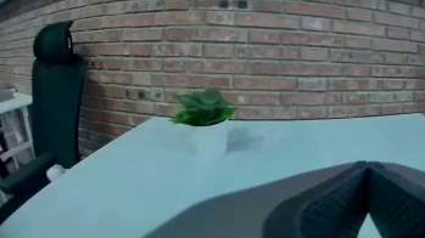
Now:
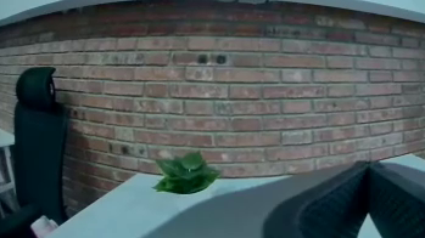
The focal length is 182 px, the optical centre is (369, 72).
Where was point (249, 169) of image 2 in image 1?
[263, 112]
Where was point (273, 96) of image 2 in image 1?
[292, 42]
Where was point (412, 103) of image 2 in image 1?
out of view
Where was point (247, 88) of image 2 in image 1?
[267, 33]
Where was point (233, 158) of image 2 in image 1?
[249, 100]
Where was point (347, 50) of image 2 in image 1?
[367, 3]
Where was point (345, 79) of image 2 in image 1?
[363, 32]
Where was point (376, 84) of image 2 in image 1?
[393, 40]
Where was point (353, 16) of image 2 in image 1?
out of view
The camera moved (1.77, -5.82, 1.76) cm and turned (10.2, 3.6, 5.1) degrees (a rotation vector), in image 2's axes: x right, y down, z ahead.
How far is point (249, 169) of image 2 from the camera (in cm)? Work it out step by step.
Match in image 1: (263, 112)
Lens distortion: too large to triangulate
Depth by eye: about 54.9 cm
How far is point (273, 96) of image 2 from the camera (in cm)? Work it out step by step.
Match in image 1: (292, 42)
Lens distortion: too large to triangulate
Depth by eye: about 62.2 cm
